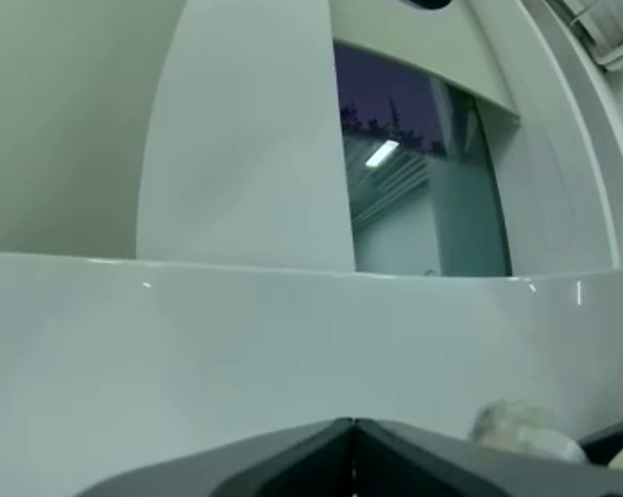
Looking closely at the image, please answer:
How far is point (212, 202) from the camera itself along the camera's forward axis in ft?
0.963

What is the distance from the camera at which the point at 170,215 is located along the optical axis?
280 mm

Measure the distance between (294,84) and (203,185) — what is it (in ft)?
0.624

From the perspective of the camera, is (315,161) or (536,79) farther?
(536,79)

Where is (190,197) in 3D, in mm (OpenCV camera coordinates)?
(-130, -56, 289)

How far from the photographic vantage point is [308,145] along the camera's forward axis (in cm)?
33.9

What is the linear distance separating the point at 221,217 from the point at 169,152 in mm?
99

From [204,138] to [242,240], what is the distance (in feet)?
0.432

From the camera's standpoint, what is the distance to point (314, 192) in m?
0.325

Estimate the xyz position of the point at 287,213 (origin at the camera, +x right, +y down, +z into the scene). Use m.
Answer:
(-0.028, -0.040, 0.311)

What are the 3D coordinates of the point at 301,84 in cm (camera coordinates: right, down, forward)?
(-2.0, -22.8, 35.8)

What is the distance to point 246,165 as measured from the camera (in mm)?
314

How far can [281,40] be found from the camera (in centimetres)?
37.2

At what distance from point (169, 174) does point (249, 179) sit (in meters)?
0.089

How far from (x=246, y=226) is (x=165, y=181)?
0.102 m

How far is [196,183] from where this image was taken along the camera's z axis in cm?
29.5

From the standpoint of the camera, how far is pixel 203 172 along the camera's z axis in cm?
29.9

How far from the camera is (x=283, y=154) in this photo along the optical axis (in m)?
0.328

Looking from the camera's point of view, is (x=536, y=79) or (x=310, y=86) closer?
(x=310, y=86)

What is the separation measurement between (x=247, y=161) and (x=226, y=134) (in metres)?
0.044
